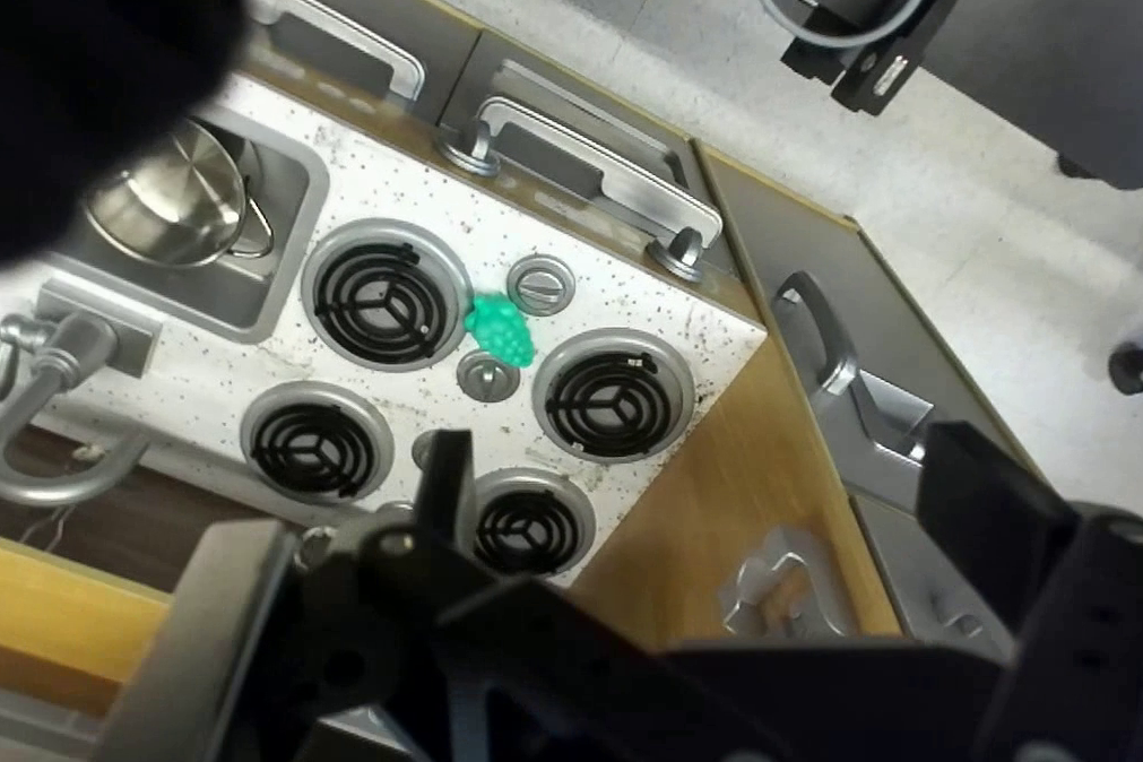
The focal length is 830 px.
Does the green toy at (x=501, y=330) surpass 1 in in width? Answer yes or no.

yes

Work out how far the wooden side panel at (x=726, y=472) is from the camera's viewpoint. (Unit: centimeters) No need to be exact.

Its depth is about 64 cm.

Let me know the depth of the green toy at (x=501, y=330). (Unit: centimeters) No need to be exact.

Estimated at 63 cm.

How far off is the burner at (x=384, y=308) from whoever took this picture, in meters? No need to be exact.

About 0.65 m from the camera.

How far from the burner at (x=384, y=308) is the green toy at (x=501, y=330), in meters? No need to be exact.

That's roughly 0.10 m.

